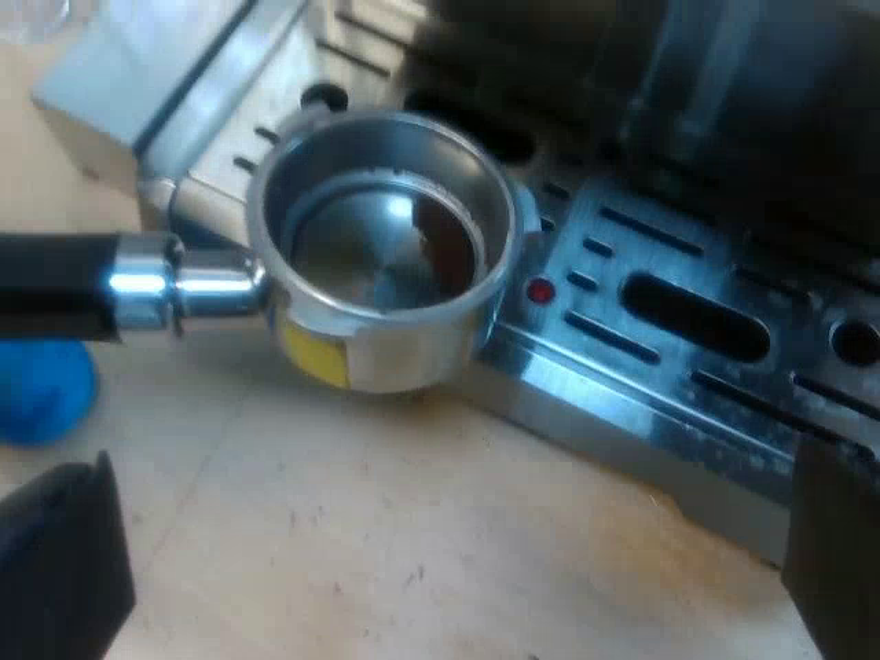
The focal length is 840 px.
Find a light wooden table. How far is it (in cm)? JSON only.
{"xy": [413, 552], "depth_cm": 32.6}
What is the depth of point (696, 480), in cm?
29.5
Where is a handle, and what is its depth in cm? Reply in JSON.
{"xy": [55, 282], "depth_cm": 18.6}
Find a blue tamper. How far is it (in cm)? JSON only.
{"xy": [40, 392], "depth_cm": 32.1}
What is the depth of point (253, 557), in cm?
32.3
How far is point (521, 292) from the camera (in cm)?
30.7
